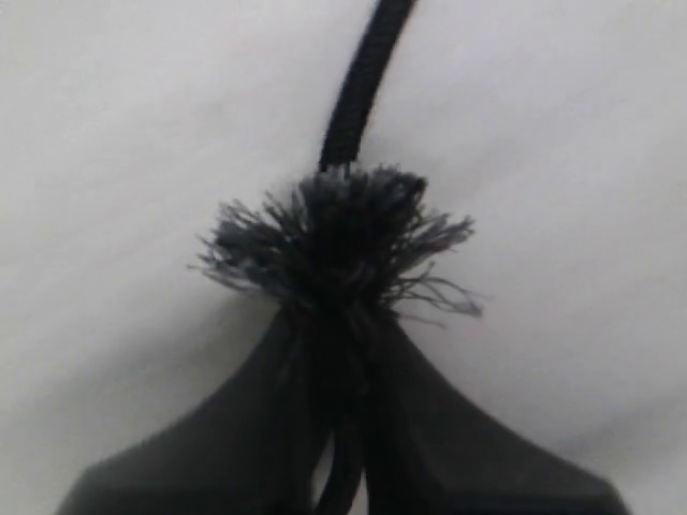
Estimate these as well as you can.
> Estimate the real-world distance between the spot at pixel (x=654, y=377) and the spot at pixel (x=177, y=307).
(1) 24.8 centimetres
(2) 5.3 centimetres
(3) 2.4 centimetres
(4) 11.4 centimetres
(4)
> Let me know the depth of the spot at pixel (x=167, y=252).
(1) 6.2 centimetres
(2) 27.5 centimetres
(3) 2.9 centimetres
(4) 13.0 centimetres
(4)
> how far apart the spot at pixel (x=155, y=398) and the spot at pixel (x=170, y=323)
2.1 centimetres
> Tell me: the spot at pixel (x=155, y=398) or the spot at pixel (x=439, y=53), which is nearer the camera?
(1) the spot at pixel (x=439, y=53)
(2) the spot at pixel (x=155, y=398)
(1)
> Range to the spot at pixel (x=177, y=307)?
(1) 28.1 centimetres
(2) 60.0 centimetres
(3) 6.2 centimetres
(4) 13.2 centimetres
(4)
